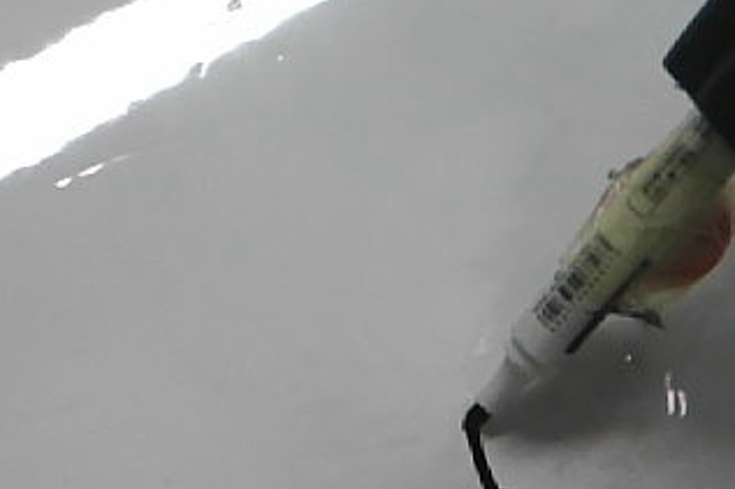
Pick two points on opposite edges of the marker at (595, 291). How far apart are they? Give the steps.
True size ~ 8.8 cm
Endpoints: (474, 453), (714, 132)
Size in pixels = sqrt((714 - 474)**2 + (453 - 132)**2) = 401 px
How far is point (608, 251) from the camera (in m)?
0.233
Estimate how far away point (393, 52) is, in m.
0.292
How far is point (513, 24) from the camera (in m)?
0.309
